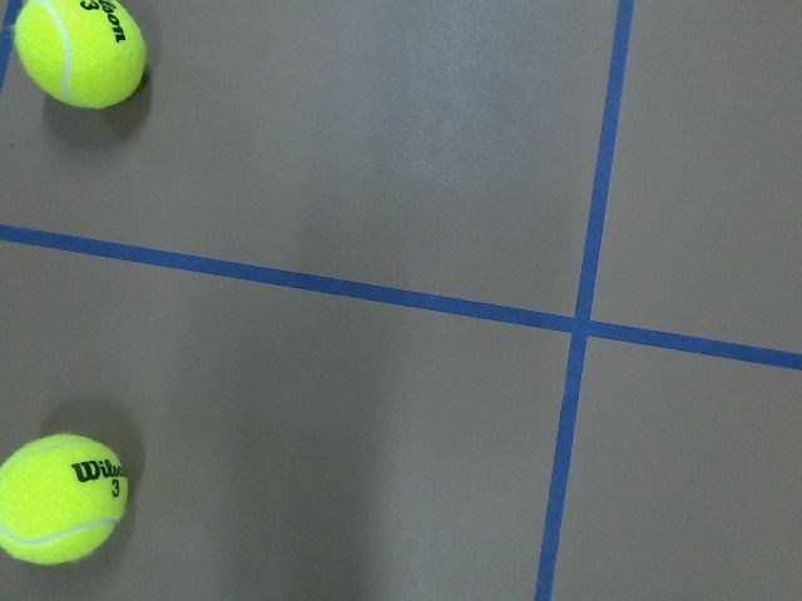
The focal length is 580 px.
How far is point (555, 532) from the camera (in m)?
0.360
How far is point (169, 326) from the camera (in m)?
0.369
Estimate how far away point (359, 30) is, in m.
0.387
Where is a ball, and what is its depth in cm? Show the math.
Position in the image: (65, 482)
Opposite edges: (63, 435), (63, 562)
Size in the image = 562 − 435 = 127 px
Physical size ≈ 6.7 cm
Depth = focal length × physical size / size in the image = 580 × 6.7 / 127 = 30.6 cm
